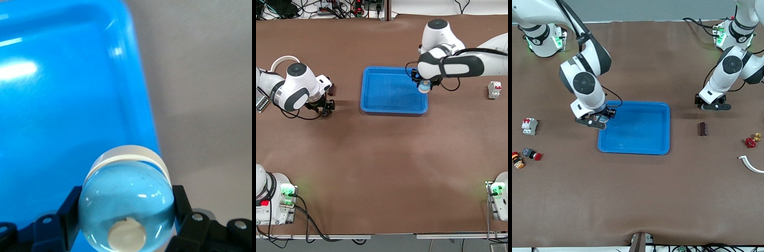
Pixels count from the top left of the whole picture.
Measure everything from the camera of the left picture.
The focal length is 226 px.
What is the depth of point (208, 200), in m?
0.261
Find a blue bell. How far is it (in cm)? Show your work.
Position in the image: (127, 203)
Opposite edges: (79, 198), (173, 198)
Span in pixels = 173 − 79 = 94 px
True span ≈ 5.3 cm
Depth = focal length × true span ÷ span in pixels = 226 × 5.3 ÷ 94 = 12.7 cm
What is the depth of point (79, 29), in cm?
21.2
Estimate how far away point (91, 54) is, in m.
0.217
